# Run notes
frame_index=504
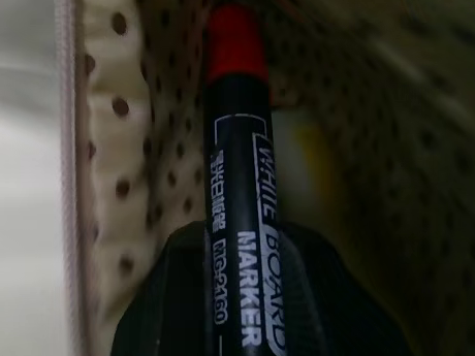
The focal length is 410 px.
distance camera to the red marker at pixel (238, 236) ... 7.9cm
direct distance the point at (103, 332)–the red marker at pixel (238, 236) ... 3.3cm
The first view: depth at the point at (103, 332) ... 7.7cm
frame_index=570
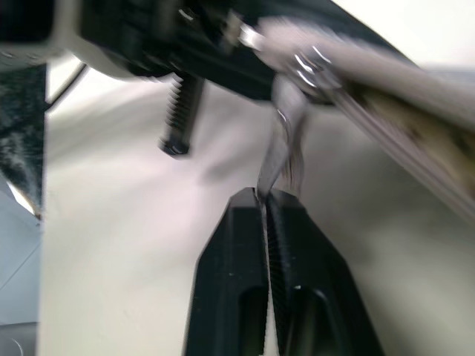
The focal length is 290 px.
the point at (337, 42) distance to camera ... 6.7cm
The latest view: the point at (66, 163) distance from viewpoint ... 19.9cm
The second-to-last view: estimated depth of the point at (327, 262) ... 7.1cm
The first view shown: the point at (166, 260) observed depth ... 7.3cm
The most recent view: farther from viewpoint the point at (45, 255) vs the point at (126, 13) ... The point at (45, 255)
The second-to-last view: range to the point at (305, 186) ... 13.4cm
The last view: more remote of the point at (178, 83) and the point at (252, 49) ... The point at (178, 83)
